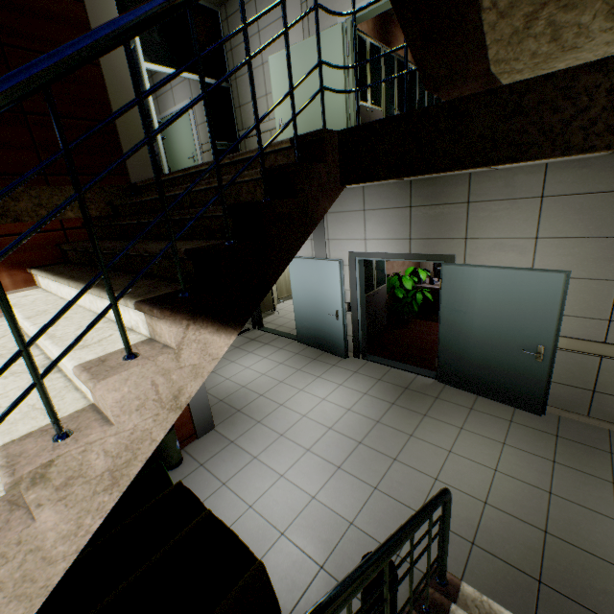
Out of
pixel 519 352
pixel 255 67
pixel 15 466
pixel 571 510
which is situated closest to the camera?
pixel 15 466

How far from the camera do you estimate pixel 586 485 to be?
3270mm

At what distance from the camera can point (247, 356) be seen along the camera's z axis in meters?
6.89

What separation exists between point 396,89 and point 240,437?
23.4 feet

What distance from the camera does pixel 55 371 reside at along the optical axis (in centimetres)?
153

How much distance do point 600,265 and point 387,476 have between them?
3485mm

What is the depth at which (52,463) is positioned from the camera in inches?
37.6

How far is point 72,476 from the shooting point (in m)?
1.00

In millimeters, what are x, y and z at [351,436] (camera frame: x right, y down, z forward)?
(620, 1806, 4266)

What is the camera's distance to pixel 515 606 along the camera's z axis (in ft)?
7.86

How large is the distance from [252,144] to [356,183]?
5523 mm

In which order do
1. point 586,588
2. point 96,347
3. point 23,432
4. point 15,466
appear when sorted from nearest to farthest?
point 15,466 < point 23,432 < point 96,347 < point 586,588

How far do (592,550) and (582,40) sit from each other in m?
3.83

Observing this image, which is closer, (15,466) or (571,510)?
(15,466)

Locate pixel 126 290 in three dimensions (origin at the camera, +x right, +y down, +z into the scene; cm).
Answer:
(-67, -6, 113)

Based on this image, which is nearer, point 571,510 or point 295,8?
point 571,510

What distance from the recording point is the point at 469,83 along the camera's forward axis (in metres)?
1.20

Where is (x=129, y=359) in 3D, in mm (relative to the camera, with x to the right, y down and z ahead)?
(-669, 198, 1161)

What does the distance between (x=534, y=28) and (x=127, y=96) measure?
3.74 metres

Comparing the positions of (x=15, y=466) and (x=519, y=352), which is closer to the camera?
(x=15, y=466)

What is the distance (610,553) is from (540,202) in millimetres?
3570

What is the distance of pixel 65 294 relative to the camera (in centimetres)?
223

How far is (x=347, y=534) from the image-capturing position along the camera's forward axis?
3.03m
